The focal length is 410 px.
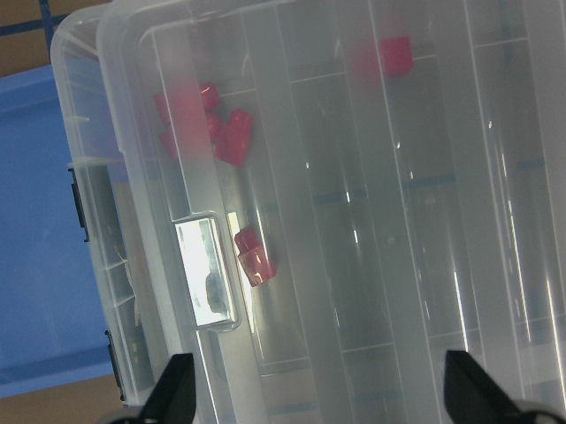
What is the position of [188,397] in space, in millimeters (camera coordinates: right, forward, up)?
(-32, 138, -62)

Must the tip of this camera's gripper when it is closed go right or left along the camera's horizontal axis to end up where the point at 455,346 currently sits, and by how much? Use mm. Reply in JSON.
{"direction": "right", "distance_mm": 155}

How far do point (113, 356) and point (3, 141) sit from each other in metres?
0.303

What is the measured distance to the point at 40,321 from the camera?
0.474 metres

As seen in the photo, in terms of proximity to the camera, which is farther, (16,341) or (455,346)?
(16,341)

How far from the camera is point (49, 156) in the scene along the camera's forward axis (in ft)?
1.499

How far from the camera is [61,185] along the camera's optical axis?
46.0 cm

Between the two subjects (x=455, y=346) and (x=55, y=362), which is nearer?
(x=455, y=346)

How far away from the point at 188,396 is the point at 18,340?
0.447 m

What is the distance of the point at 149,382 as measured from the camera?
0.320 metres

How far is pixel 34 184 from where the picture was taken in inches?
18.11

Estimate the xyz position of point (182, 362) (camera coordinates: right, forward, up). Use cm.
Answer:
(-3.4, 13.6, -5.0)

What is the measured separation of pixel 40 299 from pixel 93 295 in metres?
0.063

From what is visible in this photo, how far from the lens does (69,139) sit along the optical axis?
0.287 metres

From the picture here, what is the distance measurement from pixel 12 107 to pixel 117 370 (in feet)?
1.065

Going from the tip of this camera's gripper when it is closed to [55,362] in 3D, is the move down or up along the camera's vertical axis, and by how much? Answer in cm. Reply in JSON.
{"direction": "down", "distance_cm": 11.5}

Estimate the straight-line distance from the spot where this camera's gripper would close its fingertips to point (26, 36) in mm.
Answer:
481

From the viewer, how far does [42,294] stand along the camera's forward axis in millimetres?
471

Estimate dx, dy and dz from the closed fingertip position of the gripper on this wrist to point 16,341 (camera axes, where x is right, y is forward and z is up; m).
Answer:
(-0.326, 0.316, -0.092)

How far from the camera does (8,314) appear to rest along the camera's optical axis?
47.3 centimetres

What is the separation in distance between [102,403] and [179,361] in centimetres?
42.7

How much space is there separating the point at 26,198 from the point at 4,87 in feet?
0.395

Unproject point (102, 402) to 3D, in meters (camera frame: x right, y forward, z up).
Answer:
(-0.216, 0.482, -0.223)

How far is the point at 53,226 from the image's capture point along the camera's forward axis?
464 millimetres
